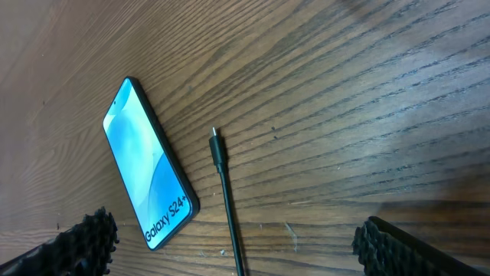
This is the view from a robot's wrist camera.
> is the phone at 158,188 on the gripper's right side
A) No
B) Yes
A)
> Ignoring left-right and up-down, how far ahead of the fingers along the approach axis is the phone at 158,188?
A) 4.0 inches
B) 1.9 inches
A)
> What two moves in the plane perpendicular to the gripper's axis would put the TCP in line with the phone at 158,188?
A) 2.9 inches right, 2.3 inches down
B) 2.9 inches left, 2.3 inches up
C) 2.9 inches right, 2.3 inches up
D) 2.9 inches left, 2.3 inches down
D)
